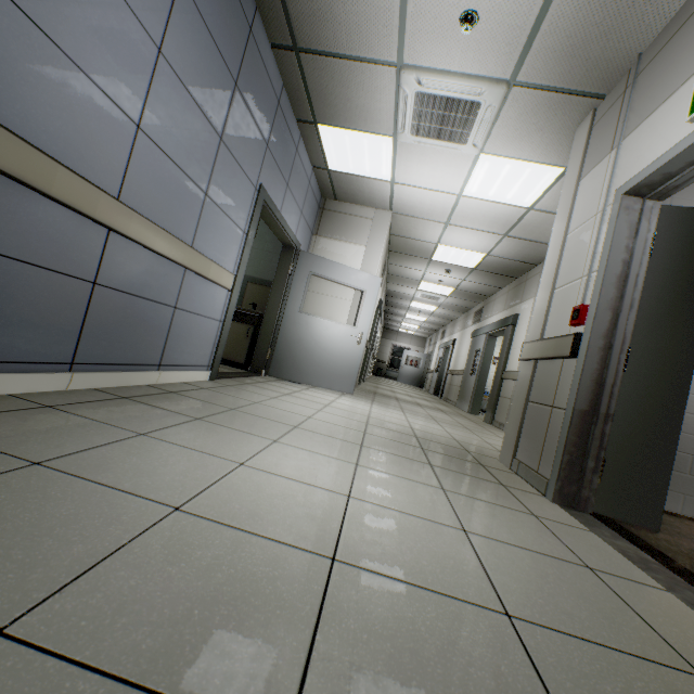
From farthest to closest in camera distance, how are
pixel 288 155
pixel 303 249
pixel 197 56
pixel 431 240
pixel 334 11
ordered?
pixel 431 240 → pixel 303 249 → pixel 288 155 → pixel 334 11 → pixel 197 56

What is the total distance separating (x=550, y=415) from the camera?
258 centimetres

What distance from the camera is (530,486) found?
2559 millimetres

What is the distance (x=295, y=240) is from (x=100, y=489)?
470 centimetres

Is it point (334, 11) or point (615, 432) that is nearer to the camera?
point (615, 432)

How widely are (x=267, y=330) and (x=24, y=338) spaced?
3.67 m

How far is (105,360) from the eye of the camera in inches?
89.7

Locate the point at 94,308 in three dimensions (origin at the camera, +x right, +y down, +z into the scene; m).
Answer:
(-1.52, -0.23, 2.10)

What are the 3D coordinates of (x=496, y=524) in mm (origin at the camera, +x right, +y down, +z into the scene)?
(694, 825, 1615)

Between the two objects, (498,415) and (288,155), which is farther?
(498,415)

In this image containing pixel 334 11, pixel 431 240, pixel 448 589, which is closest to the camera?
pixel 448 589

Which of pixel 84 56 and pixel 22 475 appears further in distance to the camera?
pixel 84 56

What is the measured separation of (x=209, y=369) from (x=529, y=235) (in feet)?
17.5

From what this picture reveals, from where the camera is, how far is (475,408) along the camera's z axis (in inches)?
352

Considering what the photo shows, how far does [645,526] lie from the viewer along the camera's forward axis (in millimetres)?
2156

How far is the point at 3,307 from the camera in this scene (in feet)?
5.28

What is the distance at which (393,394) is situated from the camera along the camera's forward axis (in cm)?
900

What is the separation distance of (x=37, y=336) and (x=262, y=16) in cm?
321

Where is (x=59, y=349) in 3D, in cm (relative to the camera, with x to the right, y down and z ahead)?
(-161, 2, 193)

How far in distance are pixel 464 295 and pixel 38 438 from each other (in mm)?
10354

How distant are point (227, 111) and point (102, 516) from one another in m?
3.14

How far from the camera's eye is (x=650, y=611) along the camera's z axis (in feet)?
3.85

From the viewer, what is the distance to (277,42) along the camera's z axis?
10.7 ft
